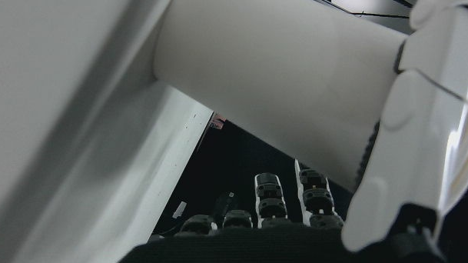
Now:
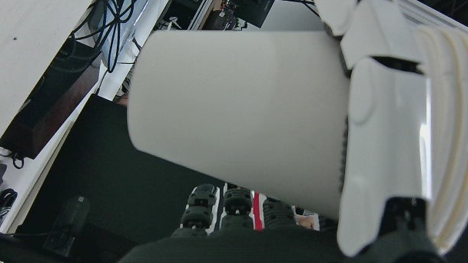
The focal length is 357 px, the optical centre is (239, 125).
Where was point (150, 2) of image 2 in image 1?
hidden
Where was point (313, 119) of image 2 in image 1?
out of view
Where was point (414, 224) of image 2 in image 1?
on the gripper
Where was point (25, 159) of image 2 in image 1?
hidden
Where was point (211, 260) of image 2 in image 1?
on the gripper
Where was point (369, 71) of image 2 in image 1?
moved
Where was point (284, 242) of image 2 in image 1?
on the gripper
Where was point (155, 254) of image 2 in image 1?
on the gripper
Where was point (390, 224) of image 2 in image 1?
on the gripper
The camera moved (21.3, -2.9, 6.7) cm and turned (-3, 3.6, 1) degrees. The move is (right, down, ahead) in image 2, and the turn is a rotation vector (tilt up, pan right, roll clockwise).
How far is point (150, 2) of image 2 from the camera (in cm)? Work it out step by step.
In image 1: hidden, so can't triangulate
Depth by eye: about 105.6 cm
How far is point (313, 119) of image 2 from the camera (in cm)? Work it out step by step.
In image 1: out of view, so can't triangulate
Depth by eye: about 10.3 cm
